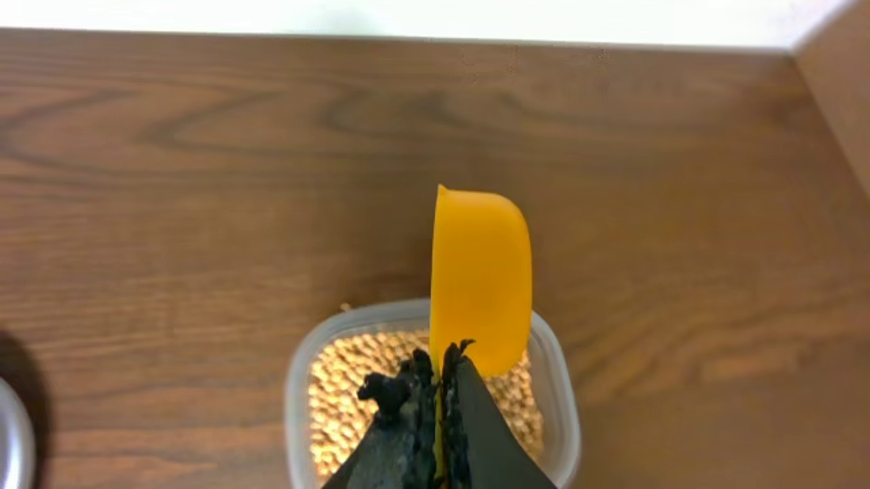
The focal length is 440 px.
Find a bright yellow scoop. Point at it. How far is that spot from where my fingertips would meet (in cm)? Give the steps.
Where the fingertips would meet: pixel (430, 403), depth ≈ 9.5 cm
Bright yellow scoop: pixel (481, 249), depth ≈ 12.5 cm
Ahead = object depth - fingertip depth = 12.5 - 9.5 = 3.0 cm
Right of the fingertips ≈ 1.5 cm
Down from the fingertips ≈ -3.3 cm
Total distance = √(ahead² + right² + down²) = √(3.0² + 1.5² + (-3.3)²) = 4.7 cm
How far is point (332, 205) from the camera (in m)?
0.352
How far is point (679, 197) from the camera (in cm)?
41.4
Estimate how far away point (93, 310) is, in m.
0.295
